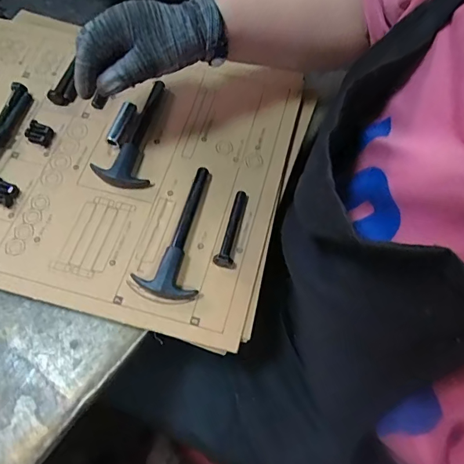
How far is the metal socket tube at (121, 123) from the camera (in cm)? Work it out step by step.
Opposite edges: (132, 103), (110, 144)
True size ≈ 4.7 cm
Size in pixels = √((132 - 110)² + (144 - 103)²) = 47 px
Focal length ≈ 410 px
Depth = focal length × true size / size in pixels = 410 × 4.7 / 47 = 41.0 cm
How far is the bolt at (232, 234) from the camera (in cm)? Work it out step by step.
Opposite edges: (238, 191), (224, 267)
True size ≈ 7.0 cm
Size in pixels = √((238 - 224)² + (267 - 191)²) = 77 px
Depth = focal length × true size / size in pixels = 410 × 7.0 / 77 = 37.3 cm
